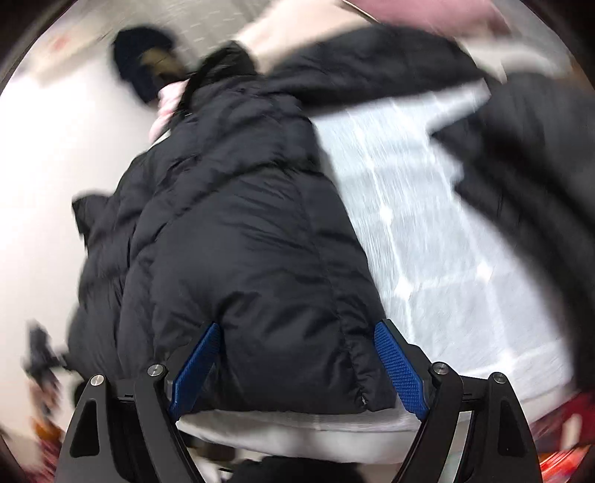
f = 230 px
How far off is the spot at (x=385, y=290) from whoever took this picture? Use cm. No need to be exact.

That's 19 cm.

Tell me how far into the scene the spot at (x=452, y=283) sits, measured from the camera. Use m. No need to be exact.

It's 0.17 m away.

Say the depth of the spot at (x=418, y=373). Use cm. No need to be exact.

Depth: 7 cm.

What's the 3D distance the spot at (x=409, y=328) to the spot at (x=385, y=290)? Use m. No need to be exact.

Around 0.04 m, point to point.

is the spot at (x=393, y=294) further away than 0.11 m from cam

Yes

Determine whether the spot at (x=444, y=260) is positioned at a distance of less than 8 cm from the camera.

No

